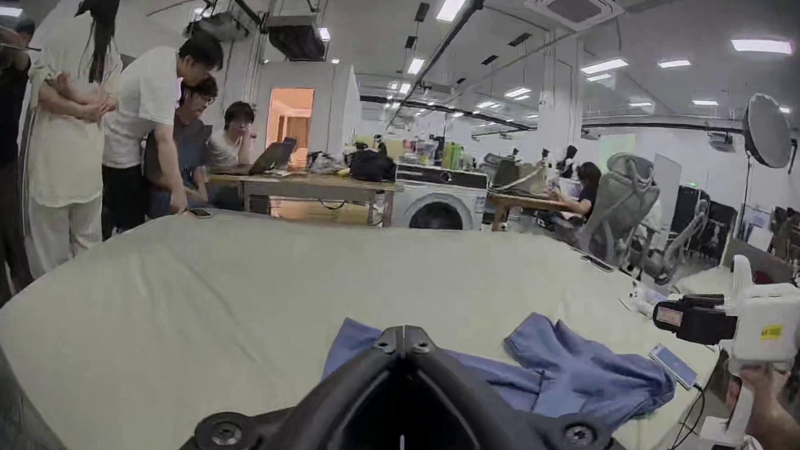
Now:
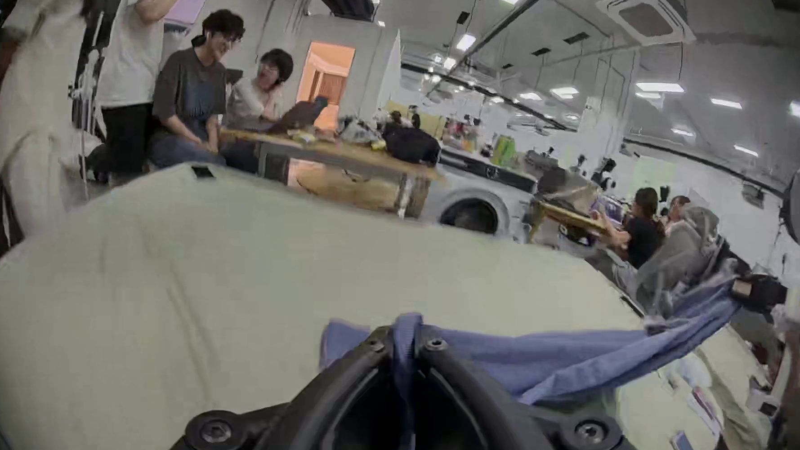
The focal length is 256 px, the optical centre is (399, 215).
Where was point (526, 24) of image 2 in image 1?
[470, 36]
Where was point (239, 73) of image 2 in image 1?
[211, 128]
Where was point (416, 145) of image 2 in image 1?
[373, 165]
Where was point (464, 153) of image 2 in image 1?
[419, 165]
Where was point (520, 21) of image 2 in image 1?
[463, 35]
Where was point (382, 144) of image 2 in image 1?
[346, 170]
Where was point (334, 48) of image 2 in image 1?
[294, 92]
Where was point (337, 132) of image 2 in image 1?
[307, 167]
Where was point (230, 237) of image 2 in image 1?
[235, 252]
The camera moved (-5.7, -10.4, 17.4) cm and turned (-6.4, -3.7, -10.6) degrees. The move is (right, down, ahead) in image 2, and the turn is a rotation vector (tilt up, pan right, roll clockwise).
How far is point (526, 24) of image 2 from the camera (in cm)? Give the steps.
Same point in image 1: (470, 36)
Lens distortion: too large to triangulate
Depth by eye ≈ 550.3 cm
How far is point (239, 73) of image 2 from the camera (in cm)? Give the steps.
Same point in image 1: (211, 128)
Lens distortion: too large to triangulate
Depth by eye ≈ 402.4 cm
